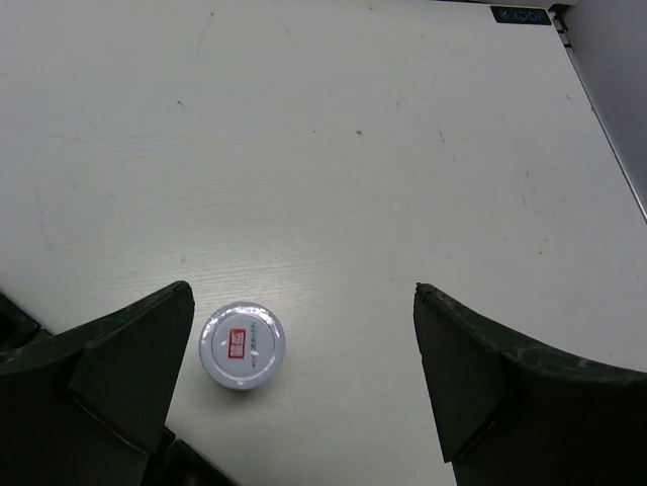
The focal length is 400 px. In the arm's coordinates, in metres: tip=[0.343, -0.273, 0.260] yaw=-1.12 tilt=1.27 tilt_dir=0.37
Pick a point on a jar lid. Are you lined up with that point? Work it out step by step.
Jar lid: pixel (241, 346)
Where the gripper would land if lowered straight down: (255, 343)
Error right in the picture ≈ -0.009 m
Error up in the picture ≈ -0.003 m
Picture right, in the arm's axes = (cos(yaw), sin(yaw)) = (cos(-1.12), sin(-1.12)) = (0.436, -0.900)
Picture up, in the arm's axes = (-sin(yaw), cos(yaw)) = (0.900, 0.436)
Move = error right · picture right + error up · picture up = -0.009 · (0.436, -0.900) + (-0.003) · (0.900, 0.436) = (-0.007, 0.007) m
New position = tip + move = (0.343, -0.273) + (-0.007, 0.007) = (0.336, -0.266) m
Length of the move = √((-0.007)² + 0.007²) = 0.010 m
Lined up (within 0.02 m)? 0.010 < 0.02, so yes
